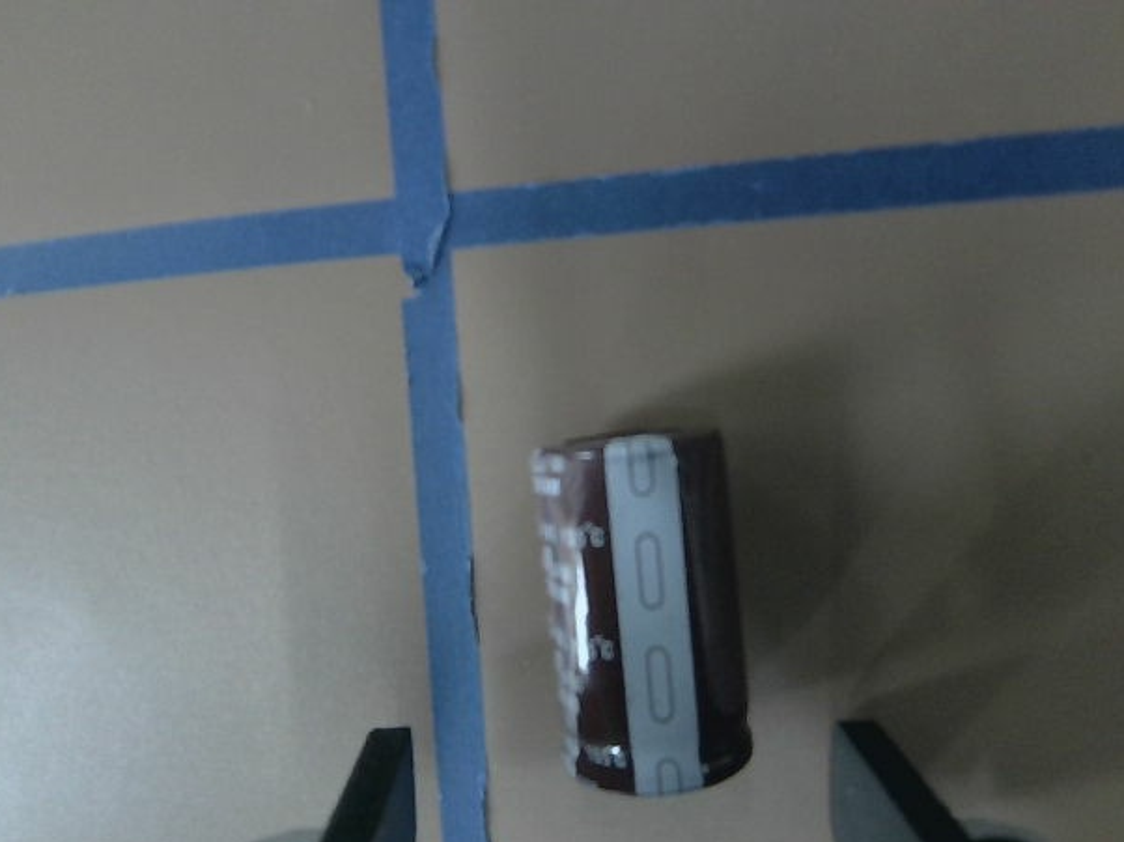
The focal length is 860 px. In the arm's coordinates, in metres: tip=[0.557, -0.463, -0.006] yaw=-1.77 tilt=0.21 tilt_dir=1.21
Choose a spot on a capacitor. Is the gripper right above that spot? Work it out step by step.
Capacitor: pixel (633, 521)
Where the gripper would land: (617, 761)
Error right in the picture ≈ 0.007 m
Error up in the picture ≈ 0.050 m
Picture right, in the arm's axes = (cos(yaw), sin(yaw)) = (cos(-1.77), sin(-1.77)) = (-0.198, -0.980)
Picture up, in the arm's axes = (-sin(yaw), cos(yaw)) = (0.980, -0.198)
Move = error right × picture right + error up × picture up = 0.007 × (-0.198, -0.980) + 0.050 × (0.980, -0.198) = (0.048, -0.017) m
New position = tip + move = (0.557, -0.463) + (0.048, -0.017) = (0.605, -0.480) m
Distance to move = √(0.048² + (-0.017)²) = 0.051 m
Lined up (within 0.02 m)? 0.051 ≥ 0.02, so no
